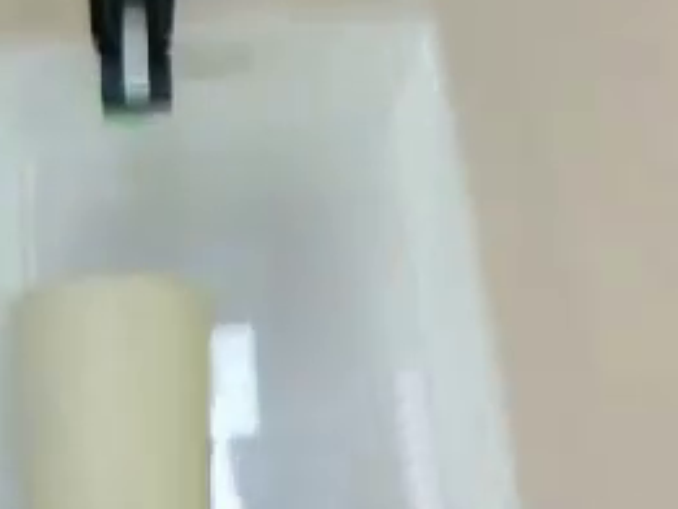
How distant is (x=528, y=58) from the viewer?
0.545m

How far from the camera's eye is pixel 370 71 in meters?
0.468

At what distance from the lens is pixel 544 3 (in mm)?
566

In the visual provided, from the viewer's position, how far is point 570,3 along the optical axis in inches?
22.34

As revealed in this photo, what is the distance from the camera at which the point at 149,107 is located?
0.345 metres

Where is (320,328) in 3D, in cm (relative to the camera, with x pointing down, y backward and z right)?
(3.6, -45.9, -0.9)

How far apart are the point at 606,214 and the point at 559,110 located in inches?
2.75

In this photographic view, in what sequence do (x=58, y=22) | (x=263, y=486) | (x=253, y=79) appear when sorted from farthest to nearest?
(x=58, y=22) > (x=253, y=79) > (x=263, y=486)

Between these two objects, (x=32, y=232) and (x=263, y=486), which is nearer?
(x=263, y=486)

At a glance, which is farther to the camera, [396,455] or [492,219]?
[492,219]

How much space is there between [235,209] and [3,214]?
12.2 cm

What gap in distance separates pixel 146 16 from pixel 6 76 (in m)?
0.221

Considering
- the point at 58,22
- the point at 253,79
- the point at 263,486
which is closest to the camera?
the point at 263,486

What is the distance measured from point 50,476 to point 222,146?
0.227 metres

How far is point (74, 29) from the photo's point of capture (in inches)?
21.09

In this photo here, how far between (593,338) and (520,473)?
0.082 m

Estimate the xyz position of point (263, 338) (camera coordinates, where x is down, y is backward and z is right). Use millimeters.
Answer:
(41, -454, -36)

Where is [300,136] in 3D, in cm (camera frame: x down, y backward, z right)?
(-6.4, -51.0, -2.1)

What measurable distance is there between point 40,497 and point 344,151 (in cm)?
25.5

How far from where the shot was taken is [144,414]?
0.341m

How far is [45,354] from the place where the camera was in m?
0.339

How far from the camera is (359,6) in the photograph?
0.556m

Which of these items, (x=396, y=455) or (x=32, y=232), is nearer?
(x=396, y=455)
